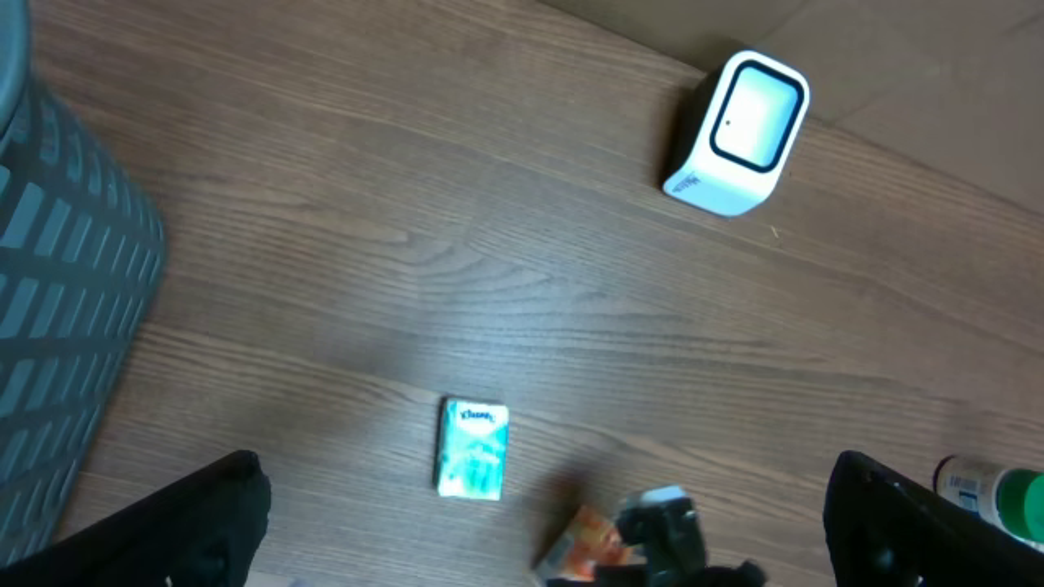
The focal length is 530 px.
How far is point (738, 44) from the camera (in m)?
0.50
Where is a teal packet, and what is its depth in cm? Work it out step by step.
Pixel: (473, 439)
Edge pixels: (467, 497), (477, 403)
Span in the image = √((477 − 467)² + (497 − 403)²) = 95 px
Physical span ≈ 7.3 cm
Distance = focal length × physical span ÷ span in the image = 530 × 7.3 ÷ 95 = 40.7 cm
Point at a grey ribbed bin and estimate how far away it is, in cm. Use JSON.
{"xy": [82, 237], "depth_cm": 24.9}
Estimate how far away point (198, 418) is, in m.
0.40
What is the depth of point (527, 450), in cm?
45.7
